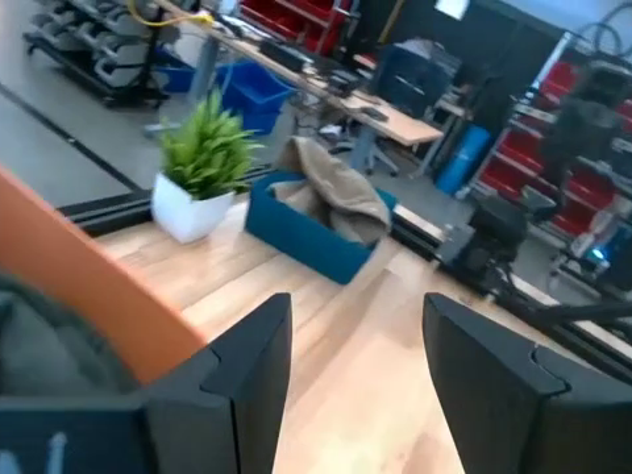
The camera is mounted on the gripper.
Between the spot at pixel <67, 331> and the spot at pixel <346, 142>, the lens is nearest to the spot at pixel <67, 331>.
The distance between the camera and the spot at pixel <402, 137> comes out to one hundred ninety-six centimetres.
Of the two, the spot at pixel <487, 391> and the spot at pixel <593, 270>, the one nearest the camera is the spot at pixel <487, 391>.
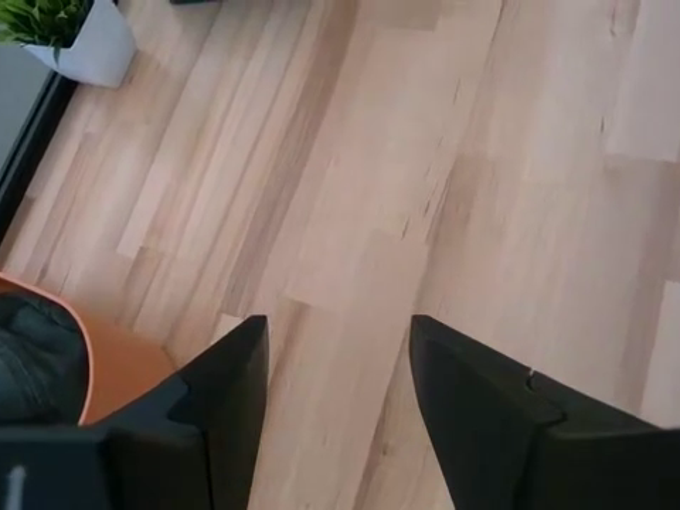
Between the spot at pixel <228, 471> and the spot at pixel <332, 180>, the lens is nearest to the spot at pixel <228, 471>.
The distance between the camera and the spot at pixel <285, 309> comes out to thirty-four centimetres.
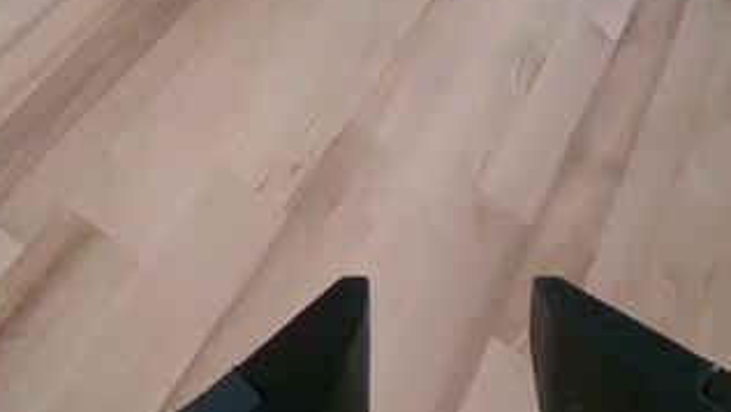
Between the spot at pixel <637, 302> and the spot at pixel <63, 151>, the lens is nearest to the spot at pixel <63, 151>.
The distance between the camera and the spot at pixel <396, 54> comes out to forty-eight centimetres.
